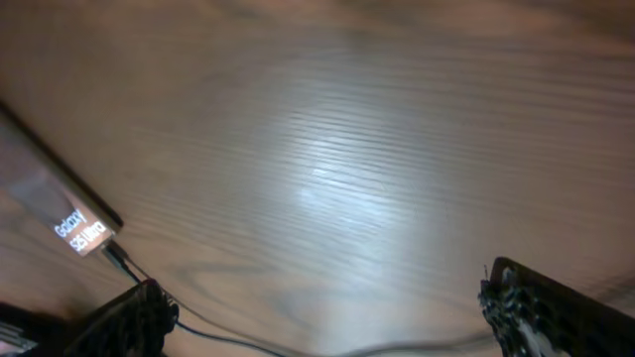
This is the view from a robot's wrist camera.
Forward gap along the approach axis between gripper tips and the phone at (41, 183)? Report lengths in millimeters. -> Around 167 mm to go.
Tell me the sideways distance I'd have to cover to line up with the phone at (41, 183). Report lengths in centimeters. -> Around 23.0 cm to the left.
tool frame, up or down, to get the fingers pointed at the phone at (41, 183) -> Shift down.
